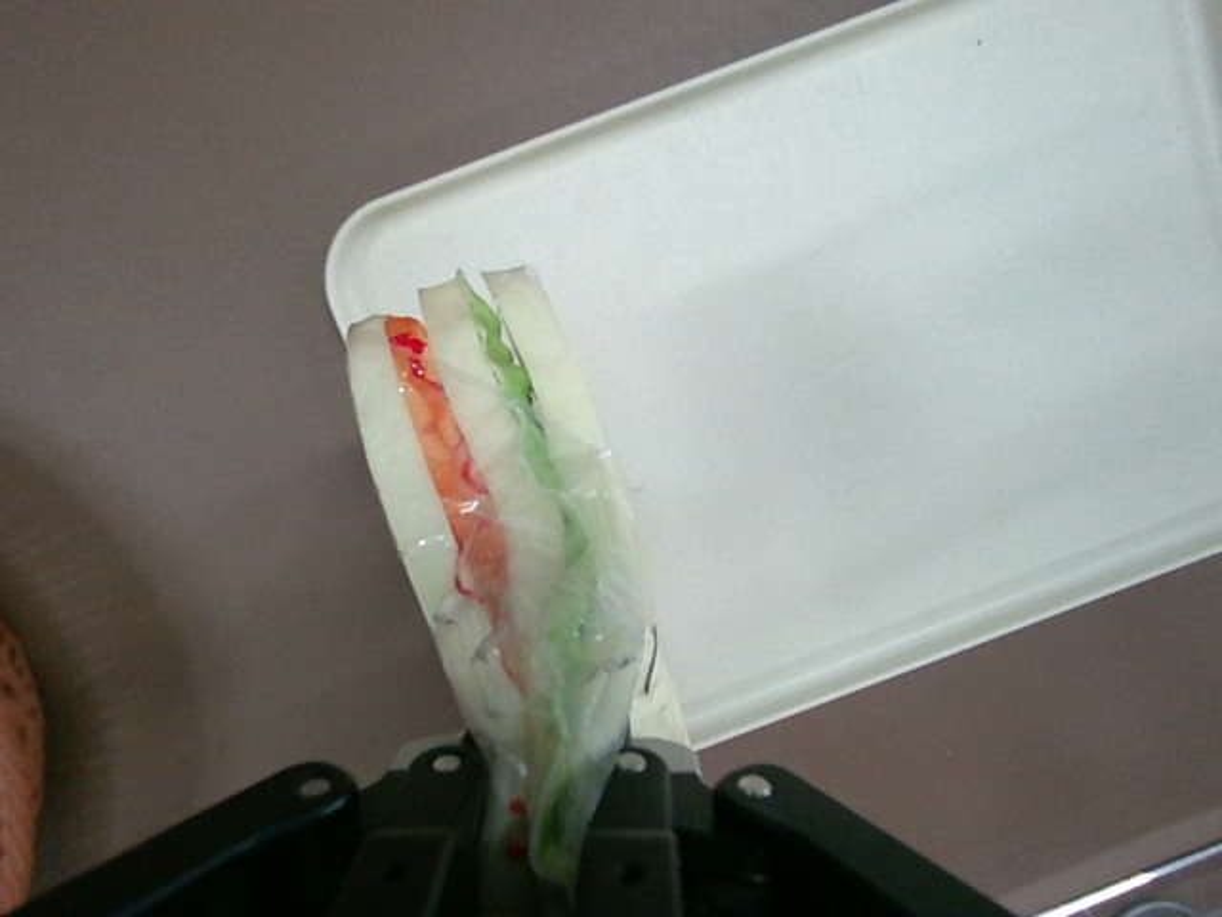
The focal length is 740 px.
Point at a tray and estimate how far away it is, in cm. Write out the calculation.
Pixel: (917, 325)
Endpoints: (731, 65), (953, 652)
Apparent size = √((953 - 731)² + (652 - 65)²) = 628 px
True size ≈ 27.4 cm
Distance = focal length × true size / apparent size = 740 × 27.4 / 628 = 32.3 cm
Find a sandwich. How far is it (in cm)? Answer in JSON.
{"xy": [501, 556], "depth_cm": 14.1}
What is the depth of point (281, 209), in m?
0.296
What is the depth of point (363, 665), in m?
0.329
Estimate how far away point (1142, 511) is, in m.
0.335
